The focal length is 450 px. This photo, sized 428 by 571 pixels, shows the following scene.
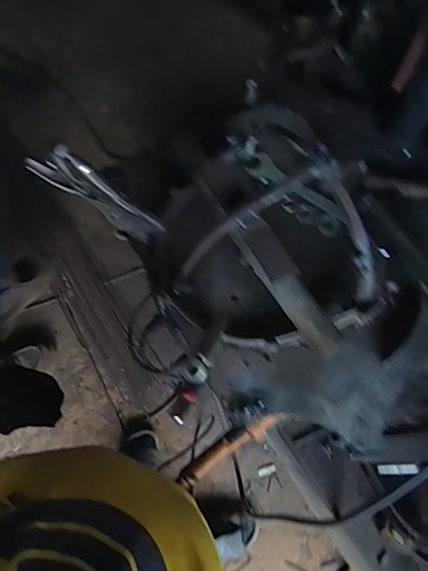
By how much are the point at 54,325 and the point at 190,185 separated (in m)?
0.99

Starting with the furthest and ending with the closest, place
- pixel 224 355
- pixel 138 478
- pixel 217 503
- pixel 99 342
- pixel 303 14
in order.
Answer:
1. pixel 303 14
2. pixel 99 342
3. pixel 217 503
4. pixel 224 355
5. pixel 138 478

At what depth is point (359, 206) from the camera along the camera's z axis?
1.688 ft

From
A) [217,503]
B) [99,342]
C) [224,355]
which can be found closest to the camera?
[224,355]

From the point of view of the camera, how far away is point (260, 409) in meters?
0.45

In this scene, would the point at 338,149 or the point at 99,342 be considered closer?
the point at 338,149

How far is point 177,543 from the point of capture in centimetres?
30.0

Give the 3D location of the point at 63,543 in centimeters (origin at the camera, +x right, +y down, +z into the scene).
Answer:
(-8.2, 14.2, 24.6)

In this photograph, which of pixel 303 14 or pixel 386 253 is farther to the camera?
pixel 303 14

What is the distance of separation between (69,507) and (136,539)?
4.5 centimetres

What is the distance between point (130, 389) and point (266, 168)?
2.997 ft

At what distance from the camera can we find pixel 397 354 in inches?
18.90

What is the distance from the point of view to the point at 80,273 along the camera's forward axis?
4.600 feet

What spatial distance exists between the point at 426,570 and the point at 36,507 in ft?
2.18

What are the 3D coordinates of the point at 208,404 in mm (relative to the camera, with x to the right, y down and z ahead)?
(-15, 332, 1250)

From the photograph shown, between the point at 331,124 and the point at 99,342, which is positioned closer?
the point at 331,124

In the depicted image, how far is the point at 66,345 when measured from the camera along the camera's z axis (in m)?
1.35

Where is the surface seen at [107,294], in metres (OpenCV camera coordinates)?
(-0.334, 0.030, 1.399)

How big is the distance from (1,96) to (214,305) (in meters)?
1.57

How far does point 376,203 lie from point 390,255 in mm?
62

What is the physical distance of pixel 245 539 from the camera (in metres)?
1.14

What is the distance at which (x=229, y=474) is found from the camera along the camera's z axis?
47.12 inches

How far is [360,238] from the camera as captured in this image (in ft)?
1.40
